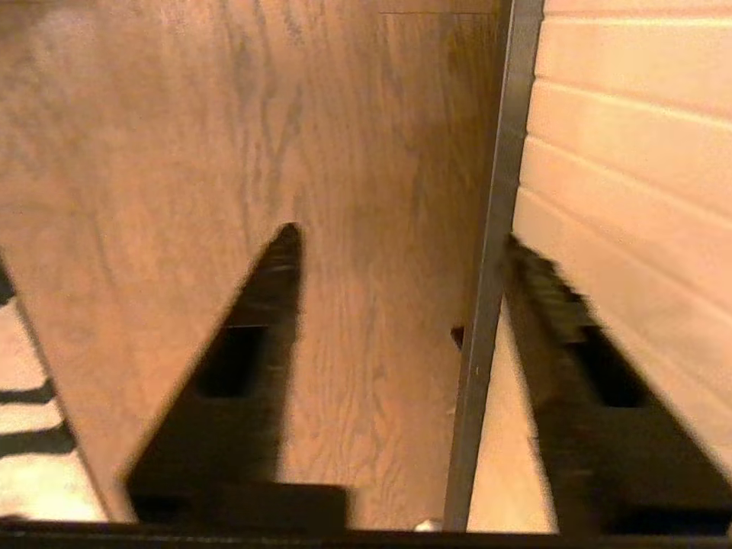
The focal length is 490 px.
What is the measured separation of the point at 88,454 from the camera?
0.535m

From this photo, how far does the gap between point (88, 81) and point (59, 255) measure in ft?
0.510

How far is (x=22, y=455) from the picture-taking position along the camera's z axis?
51.4 centimetres

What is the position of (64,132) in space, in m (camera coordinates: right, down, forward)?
(-0.240, -0.113, 0.385)

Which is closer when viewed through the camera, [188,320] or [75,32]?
[75,32]

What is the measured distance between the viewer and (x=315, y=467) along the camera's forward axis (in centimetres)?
62.1

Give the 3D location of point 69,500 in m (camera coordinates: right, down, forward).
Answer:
(-0.342, 0.261, 0.557)

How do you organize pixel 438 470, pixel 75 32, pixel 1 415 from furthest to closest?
1. pixel 438 470
2. pixel 1 415
3. pixel 75 32

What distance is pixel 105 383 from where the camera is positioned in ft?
1.646

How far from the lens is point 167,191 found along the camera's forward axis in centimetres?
42.8

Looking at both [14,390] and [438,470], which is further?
[438,470]

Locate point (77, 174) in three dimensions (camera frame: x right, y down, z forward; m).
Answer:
(-0.239, -0.083, 0.402)

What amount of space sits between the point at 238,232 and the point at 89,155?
5.42 inches

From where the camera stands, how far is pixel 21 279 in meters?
0.431

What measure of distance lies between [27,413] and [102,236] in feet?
0.718

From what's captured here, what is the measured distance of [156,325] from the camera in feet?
1.594

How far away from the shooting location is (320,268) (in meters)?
0.500

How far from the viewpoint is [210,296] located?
0.488 m

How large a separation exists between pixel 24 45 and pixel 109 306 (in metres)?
0.227

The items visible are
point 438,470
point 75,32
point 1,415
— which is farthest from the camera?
point 438,470

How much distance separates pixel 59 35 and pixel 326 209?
0.249 meters

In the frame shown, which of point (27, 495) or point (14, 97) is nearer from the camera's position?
point (14, 97)

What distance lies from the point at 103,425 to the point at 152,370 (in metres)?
0.088
